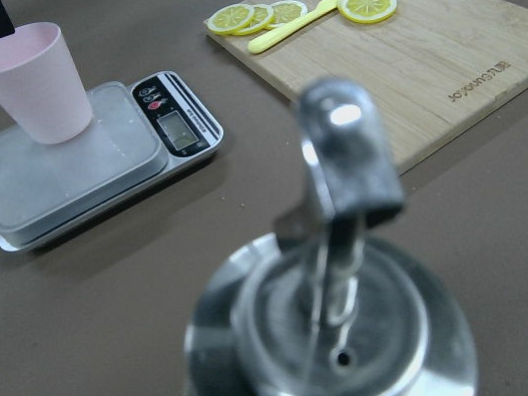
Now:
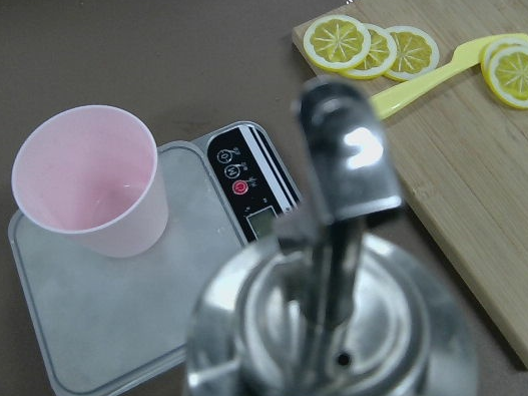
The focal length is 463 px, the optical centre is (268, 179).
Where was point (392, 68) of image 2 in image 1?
[271, 22]
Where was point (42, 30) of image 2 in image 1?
hidden
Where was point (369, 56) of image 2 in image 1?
[254, 20]
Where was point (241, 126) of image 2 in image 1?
[159, 74]
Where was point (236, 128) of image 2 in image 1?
[155, 76]
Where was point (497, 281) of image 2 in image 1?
hidden
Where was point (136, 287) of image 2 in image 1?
[65, 161]
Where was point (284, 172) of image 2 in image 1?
[187, 91]
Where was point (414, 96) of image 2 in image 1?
[286, 32]
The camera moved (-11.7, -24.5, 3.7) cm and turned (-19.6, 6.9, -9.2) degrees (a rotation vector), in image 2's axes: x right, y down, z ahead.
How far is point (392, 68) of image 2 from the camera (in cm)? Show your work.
Same point in image 1: (271, 22)
Lens distortion: small
Without the rotation = (271, 22) rotated by (19.6, -6.9, 9.2) degrees = (255, -189)
Parallax in y = -189 - 68 = -257 px
Pixels from centre = -189 - 179 = -368 px
Depth = (focal length * move down - pixels from centre * move ahead) / parallax = (463 * (-24.5) - (-368) * 3.7) / (-257) = (-11343.5 - (-1361.6)) / (-257) = -9981.9 / (-257) = 38.8 cm
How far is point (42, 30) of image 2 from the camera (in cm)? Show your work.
Same point in image 1: hidden, so can't triangulate
Depth by eye ≈ 43.6 cm
